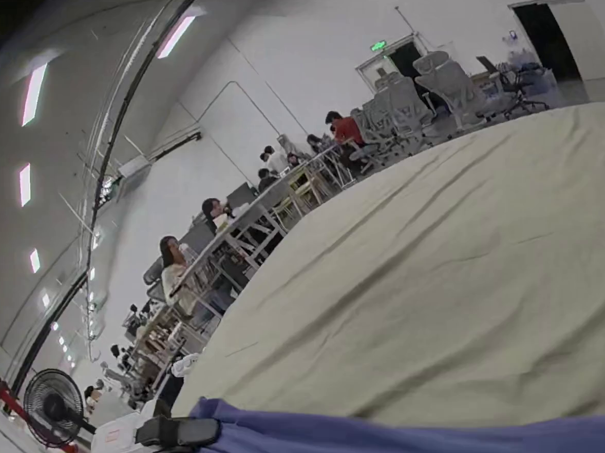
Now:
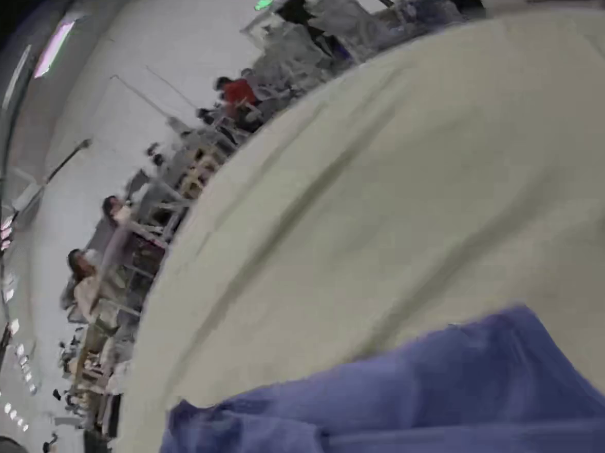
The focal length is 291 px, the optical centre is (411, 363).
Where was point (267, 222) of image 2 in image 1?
[329, 294]
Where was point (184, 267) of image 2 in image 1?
[264, 299]
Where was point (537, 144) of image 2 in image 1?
[515, 283]
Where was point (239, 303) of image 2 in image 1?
[294, 353]
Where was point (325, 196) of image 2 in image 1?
[369, 290]
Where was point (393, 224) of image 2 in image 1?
[397, 334]
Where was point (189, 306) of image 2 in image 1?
[260, 337]
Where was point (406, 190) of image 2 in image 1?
[415, 307]
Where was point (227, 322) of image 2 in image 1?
[283, 364]
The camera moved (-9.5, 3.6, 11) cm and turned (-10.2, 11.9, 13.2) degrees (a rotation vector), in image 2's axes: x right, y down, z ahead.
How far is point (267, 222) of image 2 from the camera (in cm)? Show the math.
Same point in image 1: (329, 294)
Lens distortion: too large to triangulate
Depth by eye ≈ 37.8 cm
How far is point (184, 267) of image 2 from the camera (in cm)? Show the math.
Same point in image 1: (264, 299)
Lens distortion: too large to triangulate
Depth by eye ≈ 56.0 cm
